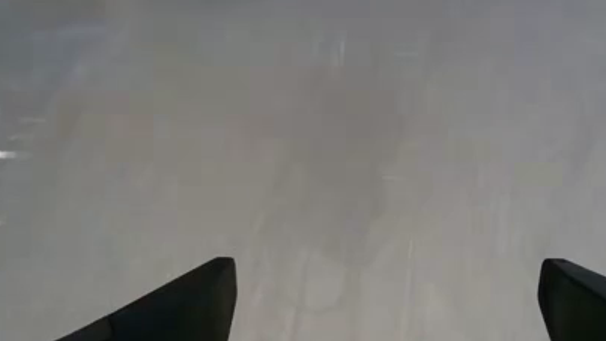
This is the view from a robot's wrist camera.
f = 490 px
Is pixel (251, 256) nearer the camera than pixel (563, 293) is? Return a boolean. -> false
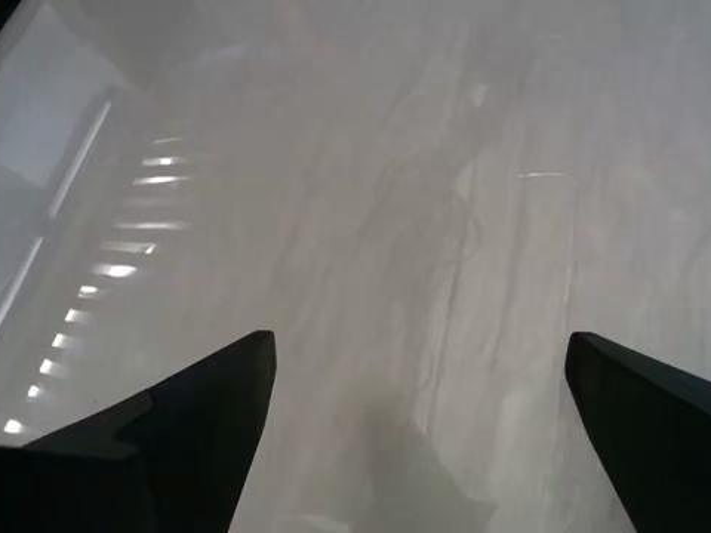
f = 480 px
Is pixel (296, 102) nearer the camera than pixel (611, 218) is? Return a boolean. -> false
